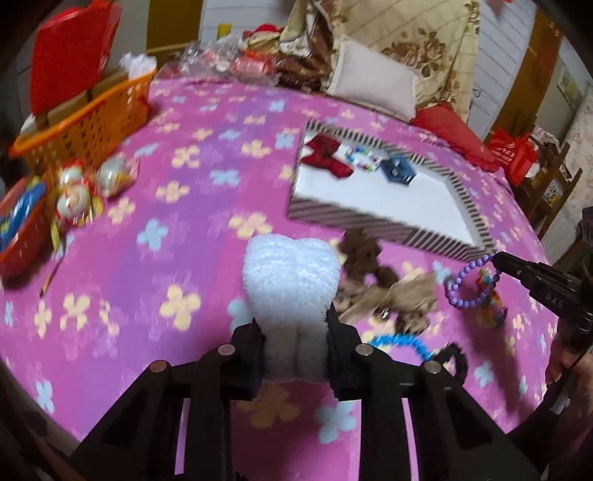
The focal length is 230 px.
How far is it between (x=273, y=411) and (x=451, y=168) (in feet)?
2.210

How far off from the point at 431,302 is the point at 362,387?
166 mm

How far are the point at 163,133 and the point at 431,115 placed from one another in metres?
0.970

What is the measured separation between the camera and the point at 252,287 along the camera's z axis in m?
0.098

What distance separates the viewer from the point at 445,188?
40.1 centimetres

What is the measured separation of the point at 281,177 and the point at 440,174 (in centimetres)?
34.5

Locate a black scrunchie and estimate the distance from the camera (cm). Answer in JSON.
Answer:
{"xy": [457, 357], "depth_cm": 18.0}

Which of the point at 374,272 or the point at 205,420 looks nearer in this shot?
the point at 205,420

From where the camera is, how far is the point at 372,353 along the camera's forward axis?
0.238 ft

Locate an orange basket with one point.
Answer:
[86, 120]

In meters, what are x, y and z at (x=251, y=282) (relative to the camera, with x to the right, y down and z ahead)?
(-0.020, 0.015, 0.099)

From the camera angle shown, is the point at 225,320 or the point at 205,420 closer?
the point at 205,420

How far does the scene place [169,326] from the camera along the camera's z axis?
16.1cm

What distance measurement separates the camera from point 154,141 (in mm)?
312

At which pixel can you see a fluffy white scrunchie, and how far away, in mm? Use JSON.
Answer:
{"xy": [291, 281], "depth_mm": 98}

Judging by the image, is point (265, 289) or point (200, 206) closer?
point (265, 289)

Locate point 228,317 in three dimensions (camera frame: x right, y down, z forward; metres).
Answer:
(-0.057, 0.058, 0.179)

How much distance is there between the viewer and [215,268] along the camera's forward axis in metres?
0.203

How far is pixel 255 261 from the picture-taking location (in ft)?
0.339

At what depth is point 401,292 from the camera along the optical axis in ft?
0.619
